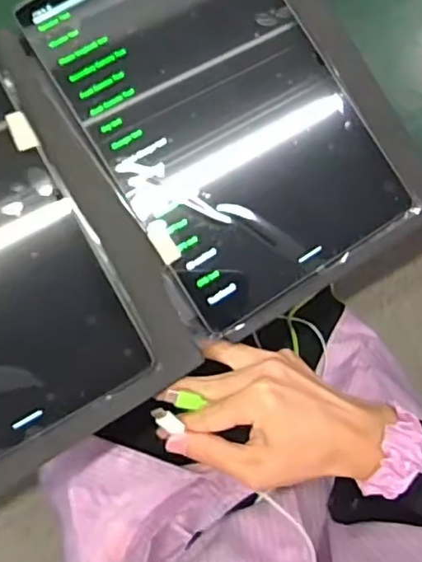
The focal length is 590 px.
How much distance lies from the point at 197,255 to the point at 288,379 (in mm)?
98

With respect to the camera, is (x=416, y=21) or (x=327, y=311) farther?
(x=327, y=311)

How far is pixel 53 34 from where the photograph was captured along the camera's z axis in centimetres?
38.6

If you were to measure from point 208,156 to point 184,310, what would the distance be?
102 mm

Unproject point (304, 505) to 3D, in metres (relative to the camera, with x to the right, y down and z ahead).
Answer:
(0.067, 0.157, 0.436)

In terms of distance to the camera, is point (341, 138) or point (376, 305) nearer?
point (341, 138)

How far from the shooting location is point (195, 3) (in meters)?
0.39

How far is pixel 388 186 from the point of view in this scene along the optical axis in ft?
1.29

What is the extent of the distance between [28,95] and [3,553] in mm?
961

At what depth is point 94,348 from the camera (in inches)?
15.26

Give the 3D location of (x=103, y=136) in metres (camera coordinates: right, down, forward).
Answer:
(-0.070, -0.096, 0.388)

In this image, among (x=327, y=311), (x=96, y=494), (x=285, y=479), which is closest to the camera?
(x=285, y=479)

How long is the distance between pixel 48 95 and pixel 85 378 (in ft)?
0.60

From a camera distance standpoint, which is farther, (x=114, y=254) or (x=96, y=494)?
(x=96, y=494)

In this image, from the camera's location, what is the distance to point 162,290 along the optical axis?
1.295ft

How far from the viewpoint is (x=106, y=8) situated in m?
0.39

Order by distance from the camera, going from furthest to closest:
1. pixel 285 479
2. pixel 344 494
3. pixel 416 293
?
pixel 416 293 → pixel 344 494 → pixel 285 479

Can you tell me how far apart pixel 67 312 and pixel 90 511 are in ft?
0.89

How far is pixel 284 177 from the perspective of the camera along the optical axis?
391 mm

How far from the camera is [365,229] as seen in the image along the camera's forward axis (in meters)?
0.39

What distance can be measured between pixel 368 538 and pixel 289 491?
0.224ft

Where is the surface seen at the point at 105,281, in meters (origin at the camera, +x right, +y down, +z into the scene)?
(-0.066, -0.001, 0.387)

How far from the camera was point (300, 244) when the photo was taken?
15.61 inches
